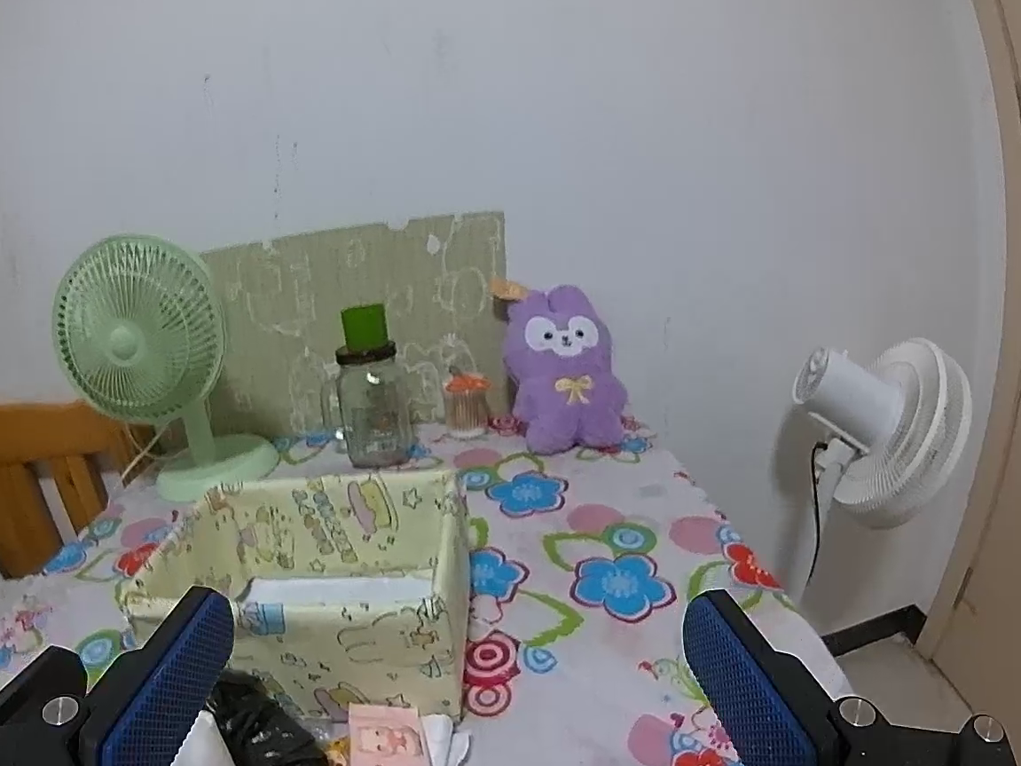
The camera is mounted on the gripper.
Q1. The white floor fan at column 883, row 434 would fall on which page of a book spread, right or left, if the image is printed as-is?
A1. right

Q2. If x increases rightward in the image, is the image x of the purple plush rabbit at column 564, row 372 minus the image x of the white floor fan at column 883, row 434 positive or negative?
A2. negative

